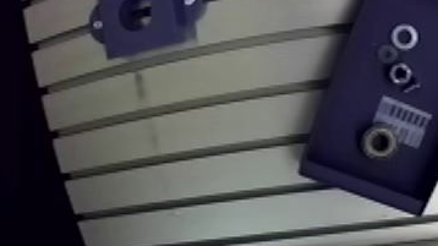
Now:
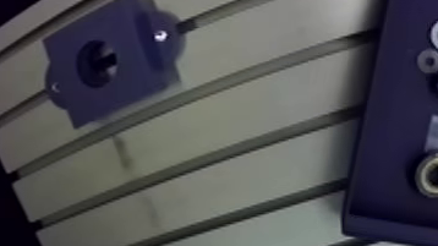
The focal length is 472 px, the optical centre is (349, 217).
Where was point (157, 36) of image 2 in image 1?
[186, 0]
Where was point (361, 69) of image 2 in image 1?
[333, 52]
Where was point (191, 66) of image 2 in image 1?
[206, 28]
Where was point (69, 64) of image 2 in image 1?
[113, 9]
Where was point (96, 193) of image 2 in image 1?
[111, 115]
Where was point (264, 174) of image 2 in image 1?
[247, 120]
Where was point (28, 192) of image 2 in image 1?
[54, 106]
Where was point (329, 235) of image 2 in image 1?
[289, 176]
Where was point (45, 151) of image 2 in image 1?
[77, 74]
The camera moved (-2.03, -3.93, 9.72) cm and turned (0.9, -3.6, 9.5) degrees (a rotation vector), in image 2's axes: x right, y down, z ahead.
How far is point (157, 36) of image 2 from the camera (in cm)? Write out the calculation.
In image 1: (186, 0)
Lens distortion: too large to triangulate
Depth: about 29.3 cm
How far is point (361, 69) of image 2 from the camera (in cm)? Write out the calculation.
In image 1: (333, 52)
Lens distortion: too large to triangulate
Depth: about 31.9 cm
